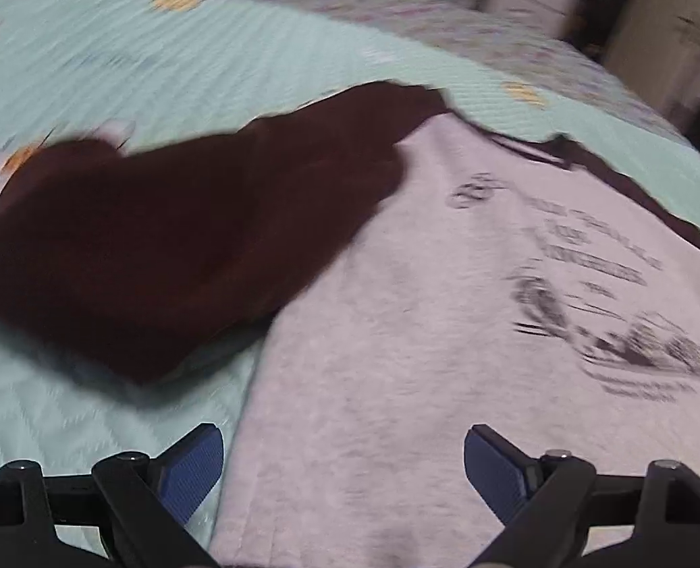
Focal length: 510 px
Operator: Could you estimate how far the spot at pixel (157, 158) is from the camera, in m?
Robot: Approximately 0.219m.
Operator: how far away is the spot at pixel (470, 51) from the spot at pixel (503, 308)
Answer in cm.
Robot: Approximately 76.4cm.
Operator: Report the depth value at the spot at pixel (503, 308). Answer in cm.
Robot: Approximately 28.8cm.
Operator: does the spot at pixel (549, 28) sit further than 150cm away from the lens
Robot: Yep.
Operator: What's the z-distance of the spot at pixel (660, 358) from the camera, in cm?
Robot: Approximately 30.2cm.
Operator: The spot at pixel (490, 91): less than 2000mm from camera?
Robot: Yep.
